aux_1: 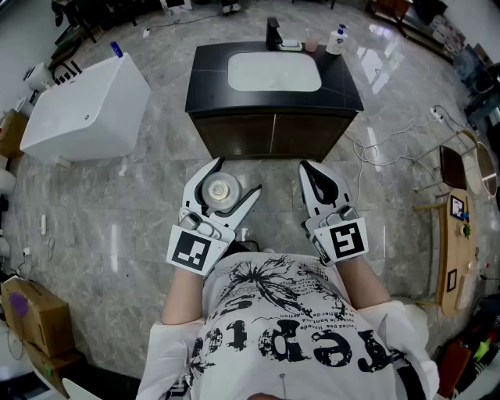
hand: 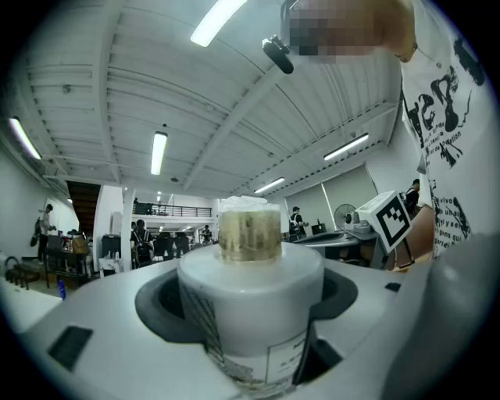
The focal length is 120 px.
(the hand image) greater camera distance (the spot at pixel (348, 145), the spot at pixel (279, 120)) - The spot at pixel (348, 145)
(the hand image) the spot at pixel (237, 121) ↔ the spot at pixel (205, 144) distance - 0.87 m
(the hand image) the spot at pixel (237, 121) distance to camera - 1.79 m
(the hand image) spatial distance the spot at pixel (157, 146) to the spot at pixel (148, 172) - 1.70 m
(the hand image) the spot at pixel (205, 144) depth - 2.27 m
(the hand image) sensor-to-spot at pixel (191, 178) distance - 3.13 m
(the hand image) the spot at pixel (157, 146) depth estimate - 1.59 m
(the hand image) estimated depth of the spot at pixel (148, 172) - 2.67 m
